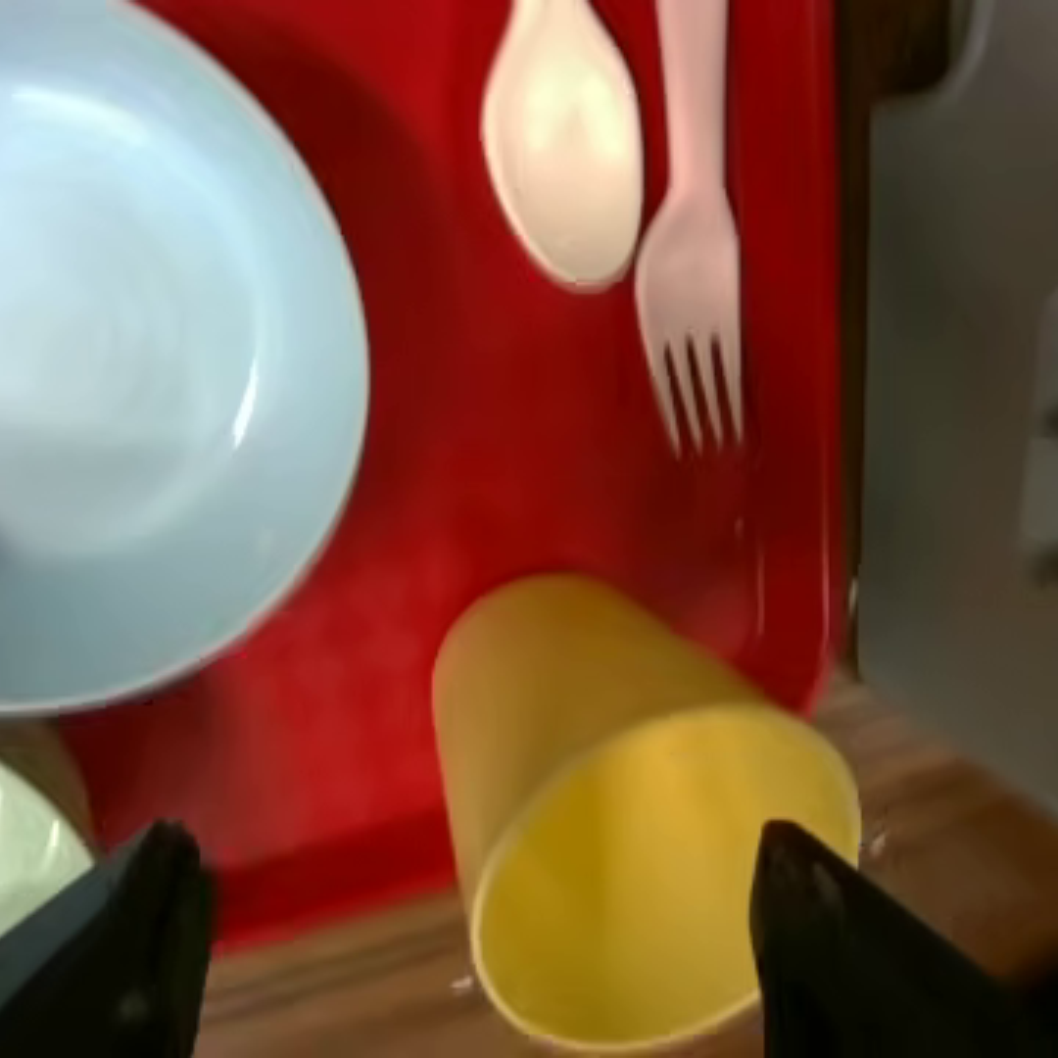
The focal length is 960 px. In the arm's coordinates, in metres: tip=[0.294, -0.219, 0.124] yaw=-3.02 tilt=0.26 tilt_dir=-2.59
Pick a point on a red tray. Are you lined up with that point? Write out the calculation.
Red tray: at (456, 442)
Where the gripper would land: (346, 488)
Gap right in the picture ≈ 0.025 m
Gap up in the picture ≈ 0.009 m
Picture right, in the arm's axes = (cos(yaw), sin(yaw)) = (cos(-3.02), sin(-3.02)) = (-0.993, -0.121)
Picture up, in the arm's axes = (-sin(yaw), cos(yaw)) = (0.121, -0.993)
Move = gap right * picture right + gap up * picture up = 0.025 * (-0.993, -0.121) + 0.009 * (0.121, -0.993) = (-0.024, -0.012) m
New position = tip + move = (0.294, -0.219) + (-0.024, -0.012) = (0.270, -0.231) m
Distance to move = sqrt((-0.024)^2 + (-0.012)^2) = 0.027 m
Lined up (within 0.02 m)? 0.027 >= 0.02, so no
